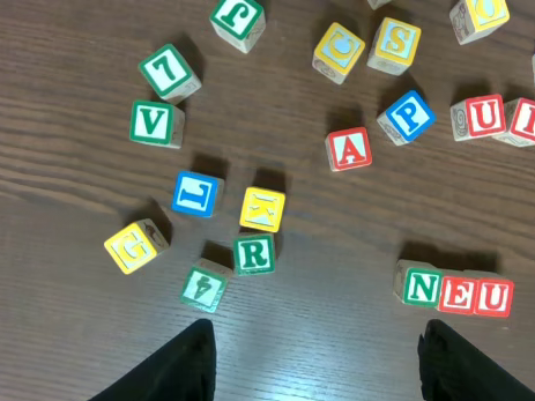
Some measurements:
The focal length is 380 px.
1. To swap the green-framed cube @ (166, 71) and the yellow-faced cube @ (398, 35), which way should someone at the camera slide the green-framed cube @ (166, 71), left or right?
right
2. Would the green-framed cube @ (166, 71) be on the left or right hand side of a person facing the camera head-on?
right
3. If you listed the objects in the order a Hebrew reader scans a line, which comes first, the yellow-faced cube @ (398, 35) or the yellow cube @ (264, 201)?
the yellow-faced cube
